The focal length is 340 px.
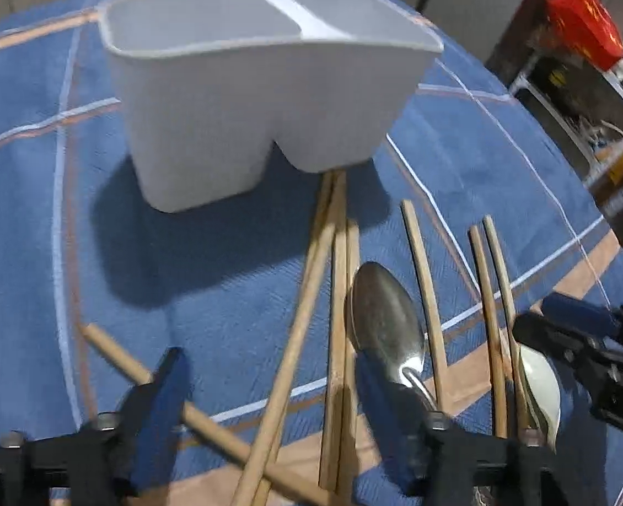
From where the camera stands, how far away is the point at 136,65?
0.08 m

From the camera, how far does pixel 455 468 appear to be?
57 millimetres

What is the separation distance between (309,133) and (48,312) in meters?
0.15

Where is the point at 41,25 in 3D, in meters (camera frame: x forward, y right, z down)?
(0.232, -0.304, -0.279)

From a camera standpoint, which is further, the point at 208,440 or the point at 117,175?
the point at 117,175

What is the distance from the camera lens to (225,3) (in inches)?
5.03

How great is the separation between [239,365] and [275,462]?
44mm

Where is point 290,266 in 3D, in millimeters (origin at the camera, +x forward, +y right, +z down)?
(164, -10, 7)

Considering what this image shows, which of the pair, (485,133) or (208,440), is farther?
(485,133)

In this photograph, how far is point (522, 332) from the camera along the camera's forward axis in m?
0.15

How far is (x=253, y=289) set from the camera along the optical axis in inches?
6.03

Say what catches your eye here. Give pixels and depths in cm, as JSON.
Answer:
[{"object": "white two-compartment utensil holder", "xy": [251, 81], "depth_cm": 10.9}, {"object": "metal spoon", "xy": [384, 317], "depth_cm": 14.8}]

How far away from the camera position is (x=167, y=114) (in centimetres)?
10.3

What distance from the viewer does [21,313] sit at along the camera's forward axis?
0.11 metres

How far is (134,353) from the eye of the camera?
0.12 meters

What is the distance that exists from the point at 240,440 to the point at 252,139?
12.5 cm

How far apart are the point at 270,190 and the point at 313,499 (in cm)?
15.5

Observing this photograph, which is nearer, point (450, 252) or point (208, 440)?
point (208, 440)
